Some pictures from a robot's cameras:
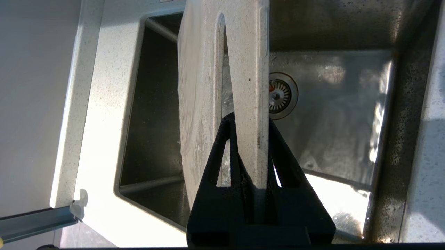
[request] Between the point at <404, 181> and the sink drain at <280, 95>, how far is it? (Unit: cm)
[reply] approx. 31.6 cm
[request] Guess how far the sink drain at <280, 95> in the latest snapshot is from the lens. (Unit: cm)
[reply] approx. 53.5 cm
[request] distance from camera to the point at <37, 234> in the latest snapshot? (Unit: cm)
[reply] approx. 58.6 cm
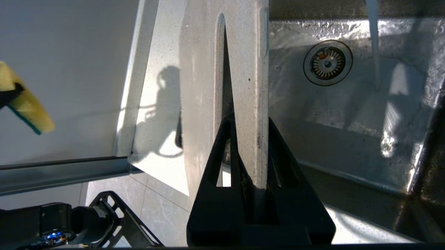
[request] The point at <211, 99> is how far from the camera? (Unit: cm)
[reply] approx. 15.7 cm
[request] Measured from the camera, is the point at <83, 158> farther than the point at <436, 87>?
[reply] yes
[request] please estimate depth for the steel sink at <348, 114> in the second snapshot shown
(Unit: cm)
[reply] approx. 53.1 cm
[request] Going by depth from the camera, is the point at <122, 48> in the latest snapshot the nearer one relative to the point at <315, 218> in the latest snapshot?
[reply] no
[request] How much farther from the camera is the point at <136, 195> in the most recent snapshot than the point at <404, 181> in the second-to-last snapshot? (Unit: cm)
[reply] 164.1 cm
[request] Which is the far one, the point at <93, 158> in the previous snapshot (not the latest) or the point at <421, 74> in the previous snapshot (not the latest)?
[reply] the point at <93, 158> in the previous snapshot (not the latest)
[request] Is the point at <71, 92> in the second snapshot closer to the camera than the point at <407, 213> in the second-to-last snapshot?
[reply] no
